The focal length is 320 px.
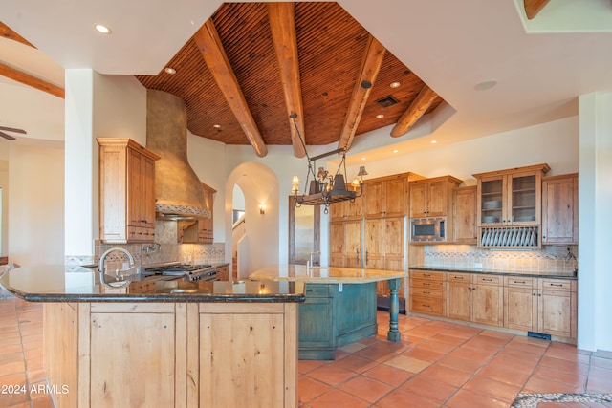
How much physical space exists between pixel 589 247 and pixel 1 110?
9.47 m

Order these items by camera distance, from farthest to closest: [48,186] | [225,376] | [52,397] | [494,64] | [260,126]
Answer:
[48,186] > [260,126] > [494,64] > [52,397] > [225,376]

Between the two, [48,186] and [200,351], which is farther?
[48,186]

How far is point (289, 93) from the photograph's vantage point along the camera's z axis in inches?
165

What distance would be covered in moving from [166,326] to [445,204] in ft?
16.4

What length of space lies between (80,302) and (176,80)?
3.60 metres

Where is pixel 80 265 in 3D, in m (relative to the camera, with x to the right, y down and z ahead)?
(-2.42, 0.66, 3.43)

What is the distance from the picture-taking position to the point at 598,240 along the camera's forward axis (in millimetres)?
3941

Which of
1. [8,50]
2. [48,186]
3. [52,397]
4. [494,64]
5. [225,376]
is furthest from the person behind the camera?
[48,186]

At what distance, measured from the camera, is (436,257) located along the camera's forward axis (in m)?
6.07

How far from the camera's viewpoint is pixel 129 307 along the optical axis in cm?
182

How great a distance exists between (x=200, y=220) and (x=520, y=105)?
5502 mm

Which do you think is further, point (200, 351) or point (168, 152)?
point (168, 152)

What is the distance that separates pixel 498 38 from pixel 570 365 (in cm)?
351

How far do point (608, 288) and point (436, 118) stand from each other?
3274 millimetres

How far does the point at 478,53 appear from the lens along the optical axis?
3.15 m

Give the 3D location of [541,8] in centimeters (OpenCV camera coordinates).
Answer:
(200, -166, 271)

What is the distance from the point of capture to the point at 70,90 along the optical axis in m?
3.53

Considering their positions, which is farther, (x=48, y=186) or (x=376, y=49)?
(x=48, y=186)

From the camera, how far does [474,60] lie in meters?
3.27

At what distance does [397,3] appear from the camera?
8.04 feet

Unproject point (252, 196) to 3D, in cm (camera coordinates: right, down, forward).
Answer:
(-156, -22, 937)

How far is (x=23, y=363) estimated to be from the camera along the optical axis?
3.34 metres
